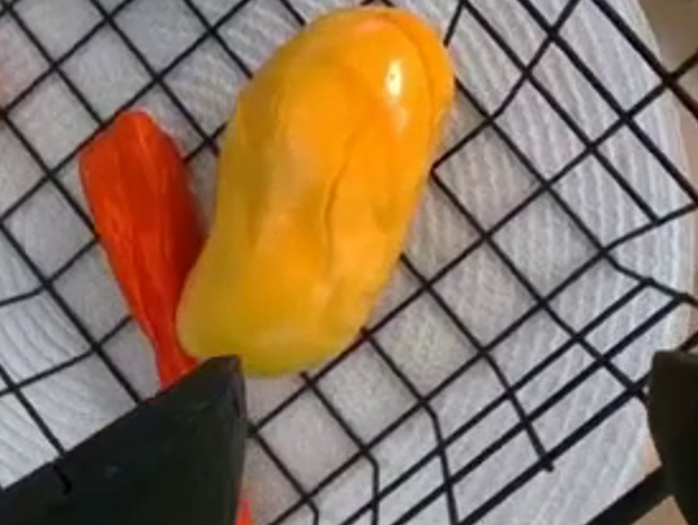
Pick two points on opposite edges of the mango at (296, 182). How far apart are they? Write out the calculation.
Actual size ≈ 5.9 cm
Opposite edges: (219, 155), (411, 224)
Apparent size = √((411 − 219)² + (224 − 155)²) = 204 px
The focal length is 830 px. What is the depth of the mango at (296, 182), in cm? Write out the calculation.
Distance = focal length × actual size ÷ apparent size = 830 × 5.9 ÷ 204 = 24.0 cm
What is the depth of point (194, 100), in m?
0.288
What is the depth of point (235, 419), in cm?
9.7
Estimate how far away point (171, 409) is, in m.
0.086
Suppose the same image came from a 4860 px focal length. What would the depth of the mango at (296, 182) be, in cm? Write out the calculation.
Distance = focal length × actual size ÷ apparent size = 4860 × 5.9 ÷ 204 = 140.6 cm
